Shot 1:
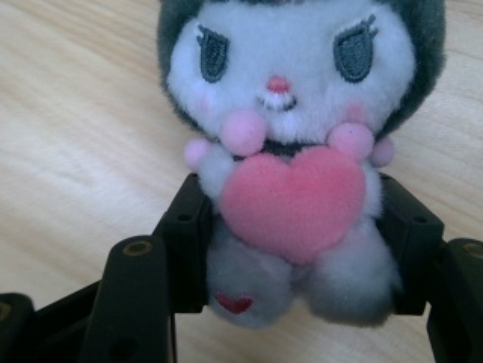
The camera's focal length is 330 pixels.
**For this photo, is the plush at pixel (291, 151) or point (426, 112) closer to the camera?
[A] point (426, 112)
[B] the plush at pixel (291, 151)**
[B]

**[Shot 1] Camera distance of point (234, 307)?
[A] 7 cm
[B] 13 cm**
[A]

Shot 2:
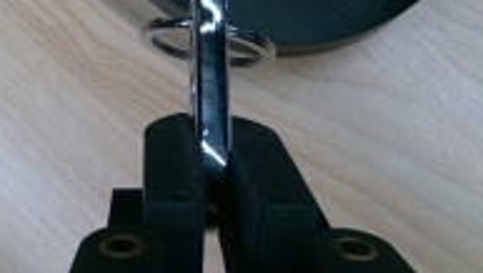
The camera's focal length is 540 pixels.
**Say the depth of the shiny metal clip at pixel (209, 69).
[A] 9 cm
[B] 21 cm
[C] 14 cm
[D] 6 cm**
[A]

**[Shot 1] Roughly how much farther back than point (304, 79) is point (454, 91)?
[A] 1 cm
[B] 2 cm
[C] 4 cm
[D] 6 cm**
[D]

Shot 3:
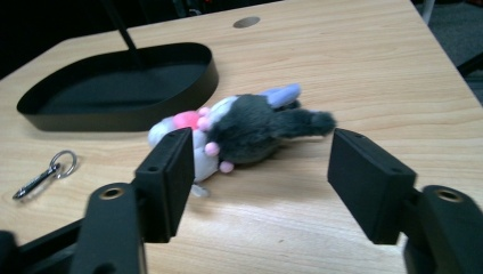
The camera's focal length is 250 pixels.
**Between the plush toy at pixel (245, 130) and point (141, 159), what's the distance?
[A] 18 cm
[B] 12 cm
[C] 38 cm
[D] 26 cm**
[B]

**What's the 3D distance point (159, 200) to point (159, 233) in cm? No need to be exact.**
1 cm.

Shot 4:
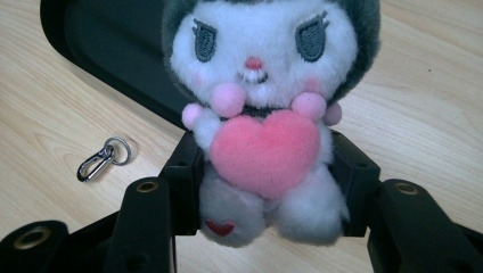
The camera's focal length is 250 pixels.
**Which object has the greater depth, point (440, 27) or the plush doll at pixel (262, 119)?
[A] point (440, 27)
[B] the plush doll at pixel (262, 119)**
[A]

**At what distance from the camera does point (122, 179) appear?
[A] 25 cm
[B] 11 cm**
[A]

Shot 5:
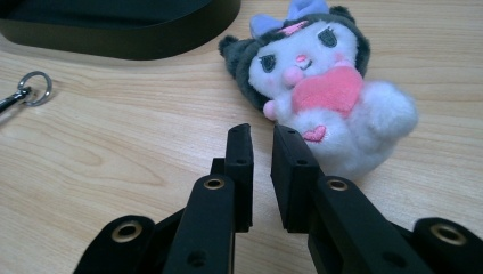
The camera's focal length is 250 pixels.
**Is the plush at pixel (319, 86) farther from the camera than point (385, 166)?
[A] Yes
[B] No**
[B]

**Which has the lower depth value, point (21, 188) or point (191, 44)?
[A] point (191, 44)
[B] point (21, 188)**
[B]

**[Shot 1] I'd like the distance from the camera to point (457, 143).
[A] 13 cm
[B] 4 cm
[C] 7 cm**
[A]

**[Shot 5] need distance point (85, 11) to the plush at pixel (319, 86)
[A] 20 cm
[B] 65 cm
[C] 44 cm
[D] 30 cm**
[D]

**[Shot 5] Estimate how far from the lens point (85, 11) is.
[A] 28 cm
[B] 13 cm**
[A]

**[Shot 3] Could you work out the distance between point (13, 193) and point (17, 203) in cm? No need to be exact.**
2 cm.

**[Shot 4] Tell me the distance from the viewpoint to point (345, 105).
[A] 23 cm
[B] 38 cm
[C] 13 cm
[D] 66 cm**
[A]

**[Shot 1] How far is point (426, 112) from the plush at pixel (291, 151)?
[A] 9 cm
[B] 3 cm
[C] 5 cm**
[A]

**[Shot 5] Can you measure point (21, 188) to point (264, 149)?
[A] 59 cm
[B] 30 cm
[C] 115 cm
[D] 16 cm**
[D]

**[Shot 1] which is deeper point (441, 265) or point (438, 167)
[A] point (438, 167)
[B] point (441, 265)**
[A]

